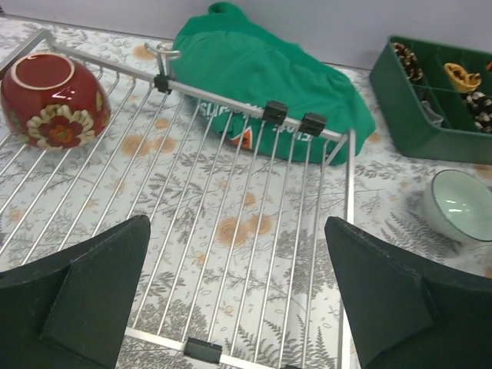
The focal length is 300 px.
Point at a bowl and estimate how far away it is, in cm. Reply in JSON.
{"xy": [55, 105], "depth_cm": 30.9}
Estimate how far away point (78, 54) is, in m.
0.392
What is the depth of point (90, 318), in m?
0.092
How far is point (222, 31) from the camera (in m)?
0.461
